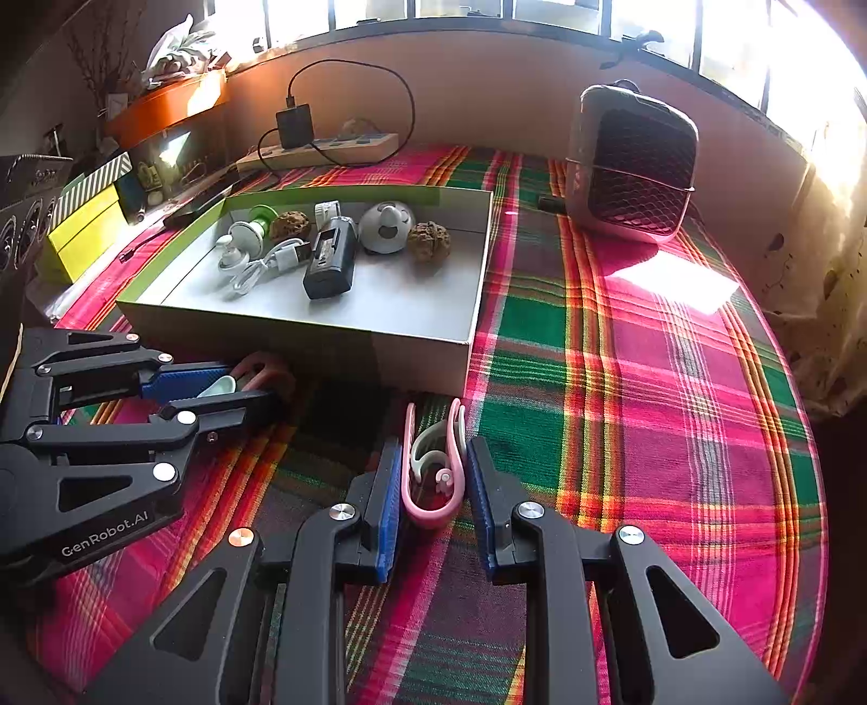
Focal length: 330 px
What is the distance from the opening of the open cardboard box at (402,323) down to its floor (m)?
0.03
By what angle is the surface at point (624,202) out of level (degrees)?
86
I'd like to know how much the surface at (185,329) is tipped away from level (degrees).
90
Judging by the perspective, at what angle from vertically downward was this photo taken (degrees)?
41
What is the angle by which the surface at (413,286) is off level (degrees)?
1
